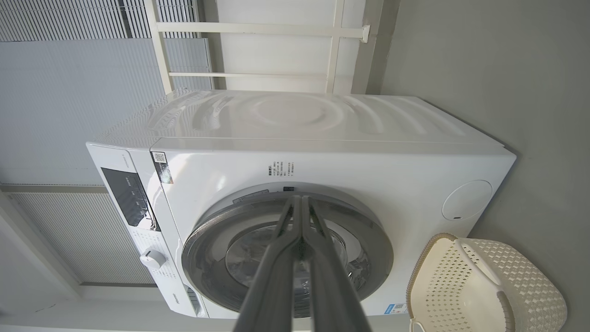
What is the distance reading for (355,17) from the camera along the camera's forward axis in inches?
39.64

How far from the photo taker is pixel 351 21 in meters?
1.015

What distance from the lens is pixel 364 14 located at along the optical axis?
993 mm

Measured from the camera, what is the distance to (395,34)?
0.906 m
